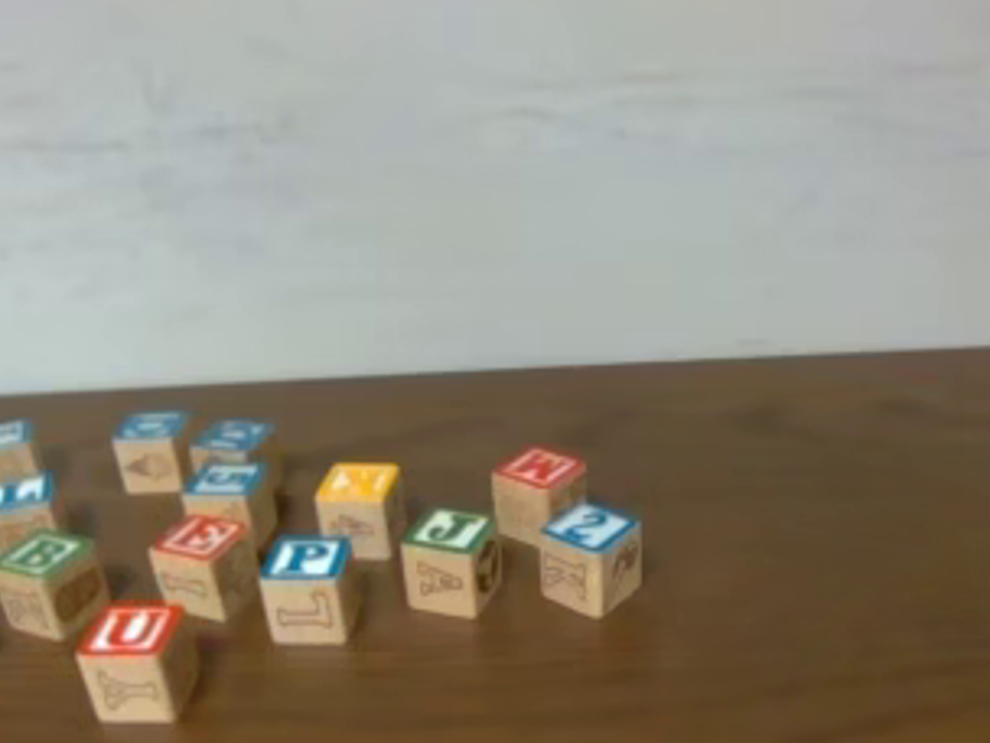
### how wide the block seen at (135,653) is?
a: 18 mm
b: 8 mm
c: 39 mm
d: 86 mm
c: 39 mm

